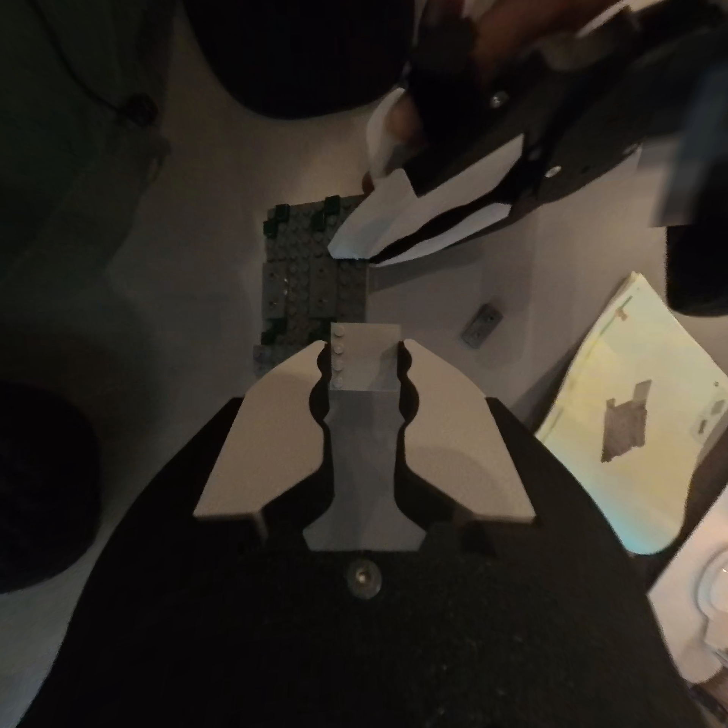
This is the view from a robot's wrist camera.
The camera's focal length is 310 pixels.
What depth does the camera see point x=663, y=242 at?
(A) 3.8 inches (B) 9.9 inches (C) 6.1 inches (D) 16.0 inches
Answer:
B
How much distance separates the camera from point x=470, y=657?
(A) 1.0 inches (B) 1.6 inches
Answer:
B
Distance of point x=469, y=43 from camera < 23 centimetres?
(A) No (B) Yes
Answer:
B
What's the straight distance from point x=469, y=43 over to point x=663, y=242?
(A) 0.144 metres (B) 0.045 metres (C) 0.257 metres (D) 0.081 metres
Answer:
C
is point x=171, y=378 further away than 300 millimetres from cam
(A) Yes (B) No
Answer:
B
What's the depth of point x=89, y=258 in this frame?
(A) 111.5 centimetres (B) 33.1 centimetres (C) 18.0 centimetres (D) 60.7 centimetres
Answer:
C
